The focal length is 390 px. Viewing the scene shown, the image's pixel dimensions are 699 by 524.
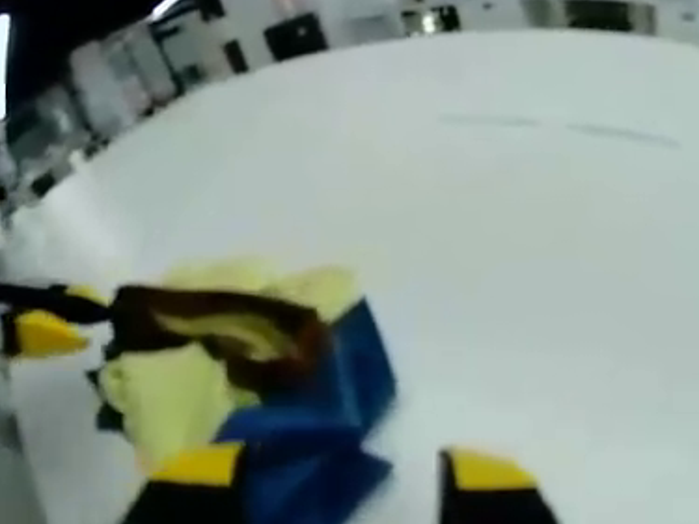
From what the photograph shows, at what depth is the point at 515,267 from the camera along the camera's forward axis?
0.24 meters

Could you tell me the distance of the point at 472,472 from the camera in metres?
0.09

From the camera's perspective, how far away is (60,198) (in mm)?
982

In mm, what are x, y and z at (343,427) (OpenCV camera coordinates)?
(-2, 71, 156)

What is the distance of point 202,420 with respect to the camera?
15.5 centimetres

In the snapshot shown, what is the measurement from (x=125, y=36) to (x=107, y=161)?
4.97m

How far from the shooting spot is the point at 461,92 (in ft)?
1.70

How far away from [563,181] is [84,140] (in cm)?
586.2

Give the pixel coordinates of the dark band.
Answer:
(224,317)

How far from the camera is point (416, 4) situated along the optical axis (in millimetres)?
2092

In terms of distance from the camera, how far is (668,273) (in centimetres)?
18.8

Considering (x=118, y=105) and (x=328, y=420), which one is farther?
(x=118, y=105)

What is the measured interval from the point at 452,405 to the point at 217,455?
12.6cm

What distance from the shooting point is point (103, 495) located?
184 millimetres

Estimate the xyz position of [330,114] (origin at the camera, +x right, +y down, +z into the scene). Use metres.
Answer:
(-0.028, -0.237, 0.598)

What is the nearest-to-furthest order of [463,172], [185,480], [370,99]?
[185,480] → [463,172] → [370,99]

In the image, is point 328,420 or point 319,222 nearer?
point 328,420

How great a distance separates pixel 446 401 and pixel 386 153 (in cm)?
30.3
